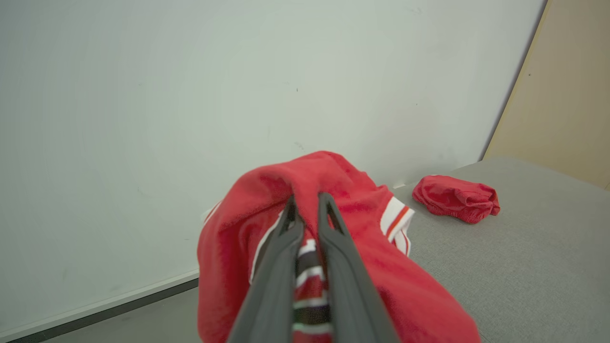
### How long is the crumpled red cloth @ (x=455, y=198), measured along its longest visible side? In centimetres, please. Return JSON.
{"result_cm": 21.0}

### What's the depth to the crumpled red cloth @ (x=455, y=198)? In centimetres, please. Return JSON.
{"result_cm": 53.0}

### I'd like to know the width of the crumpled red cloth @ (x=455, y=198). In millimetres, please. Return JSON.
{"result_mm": 89}

